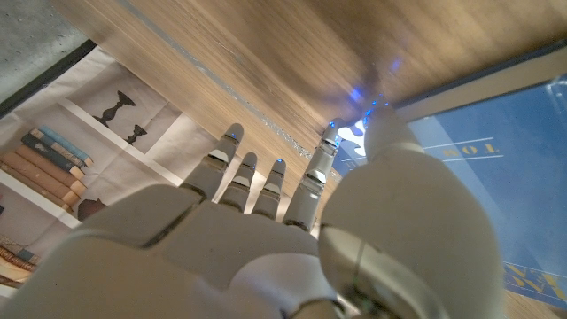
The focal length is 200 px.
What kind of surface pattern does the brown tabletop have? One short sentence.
It has a wood grain pattern.
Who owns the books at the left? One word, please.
Unknown
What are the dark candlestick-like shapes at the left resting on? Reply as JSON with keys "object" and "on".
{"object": "dark candlestick-like shapes", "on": "white shelf"}
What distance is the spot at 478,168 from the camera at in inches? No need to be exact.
5 inches
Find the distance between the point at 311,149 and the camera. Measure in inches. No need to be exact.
10 inches
